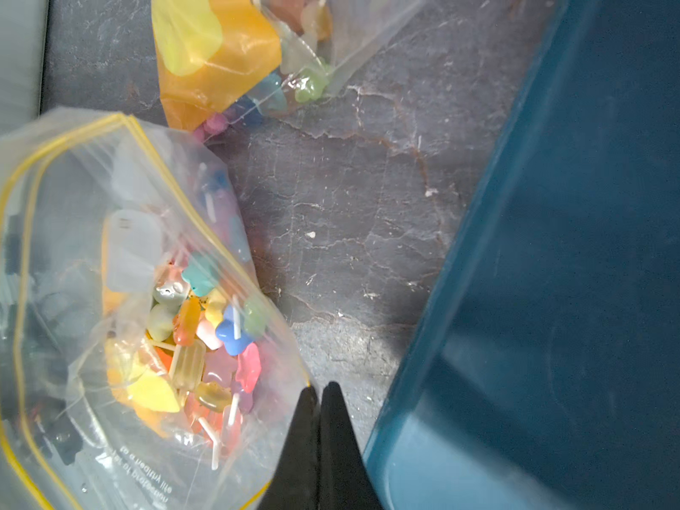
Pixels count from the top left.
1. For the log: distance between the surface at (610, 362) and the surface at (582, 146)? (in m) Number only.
0.063
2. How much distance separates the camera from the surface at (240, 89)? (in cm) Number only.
14.4
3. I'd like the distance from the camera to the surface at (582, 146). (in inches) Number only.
3.7
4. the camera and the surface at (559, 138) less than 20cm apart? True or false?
true
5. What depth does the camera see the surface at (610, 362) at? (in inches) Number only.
3.7
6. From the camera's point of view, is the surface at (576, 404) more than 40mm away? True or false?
true
